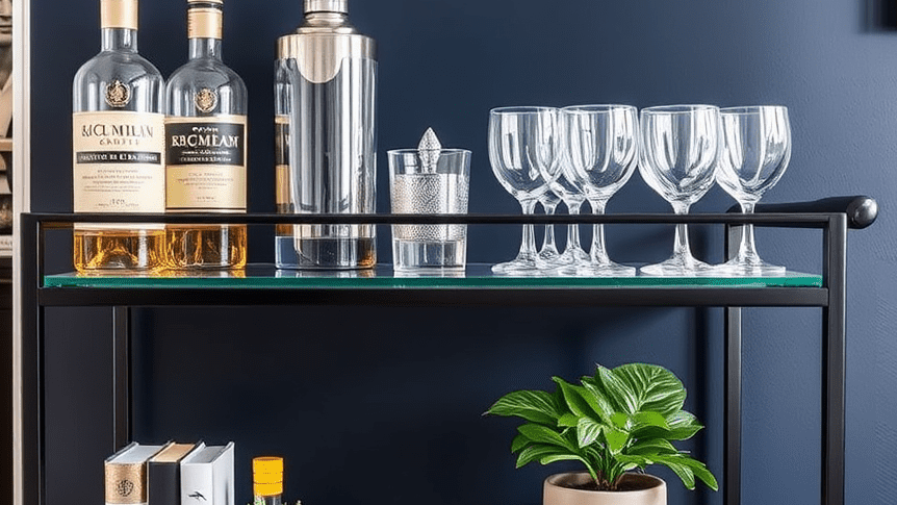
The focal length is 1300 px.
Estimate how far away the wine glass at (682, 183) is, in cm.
141.2
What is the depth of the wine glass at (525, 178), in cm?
141.9
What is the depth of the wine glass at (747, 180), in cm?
141.3
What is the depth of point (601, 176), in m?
1.402
